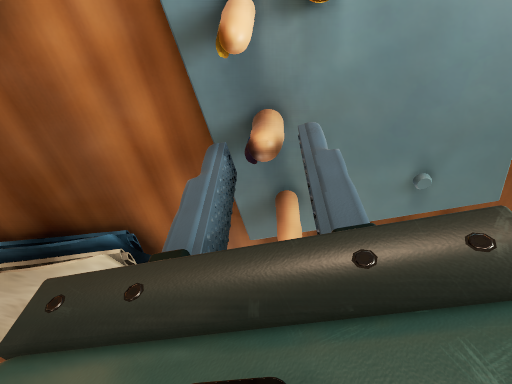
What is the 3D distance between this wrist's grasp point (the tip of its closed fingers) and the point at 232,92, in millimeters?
55

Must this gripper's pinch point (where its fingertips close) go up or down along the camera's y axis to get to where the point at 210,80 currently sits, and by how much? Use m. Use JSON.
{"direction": "up", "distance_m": 0.046}

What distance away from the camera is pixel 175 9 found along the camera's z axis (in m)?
0.157

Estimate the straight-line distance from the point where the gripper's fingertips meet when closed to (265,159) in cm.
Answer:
0.9

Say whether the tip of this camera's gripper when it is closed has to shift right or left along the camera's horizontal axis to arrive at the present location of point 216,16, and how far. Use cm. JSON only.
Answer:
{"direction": "left", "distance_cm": 2.6}

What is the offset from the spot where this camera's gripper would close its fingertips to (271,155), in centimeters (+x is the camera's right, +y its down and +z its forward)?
(0.3, 0.4, -0.9)

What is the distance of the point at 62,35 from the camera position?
0.175 m

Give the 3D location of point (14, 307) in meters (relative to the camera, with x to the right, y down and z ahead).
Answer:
(-0.234, 0.112, 0.288)

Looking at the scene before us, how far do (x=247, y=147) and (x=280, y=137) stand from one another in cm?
1.8

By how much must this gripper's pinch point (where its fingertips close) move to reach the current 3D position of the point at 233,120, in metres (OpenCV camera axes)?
(-0.020, -0.026, 0.043)

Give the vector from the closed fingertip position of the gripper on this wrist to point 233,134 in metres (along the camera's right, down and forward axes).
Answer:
(-0.020, -0.018, 0.049)

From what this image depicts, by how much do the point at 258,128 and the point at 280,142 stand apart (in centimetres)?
1.4

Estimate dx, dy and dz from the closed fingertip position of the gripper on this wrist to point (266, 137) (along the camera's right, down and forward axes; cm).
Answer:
(0.0, -0.4, -1.2)

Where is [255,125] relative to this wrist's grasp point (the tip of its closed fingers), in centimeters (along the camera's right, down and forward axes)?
(-0.5, -1.6, 1.7)

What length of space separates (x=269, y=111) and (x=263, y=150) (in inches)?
2.17

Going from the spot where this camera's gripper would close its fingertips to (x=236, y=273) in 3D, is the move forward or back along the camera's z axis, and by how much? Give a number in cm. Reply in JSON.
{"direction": "back", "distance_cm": 8.8}

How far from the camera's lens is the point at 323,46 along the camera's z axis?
0.545ft

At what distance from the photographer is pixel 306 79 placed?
177 mm

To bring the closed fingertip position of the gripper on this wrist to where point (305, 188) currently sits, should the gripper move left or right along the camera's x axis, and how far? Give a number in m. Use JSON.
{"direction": "right", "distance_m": 0.033}

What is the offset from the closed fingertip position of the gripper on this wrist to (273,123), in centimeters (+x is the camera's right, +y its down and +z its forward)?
(0.5, -1.7, 1.3)
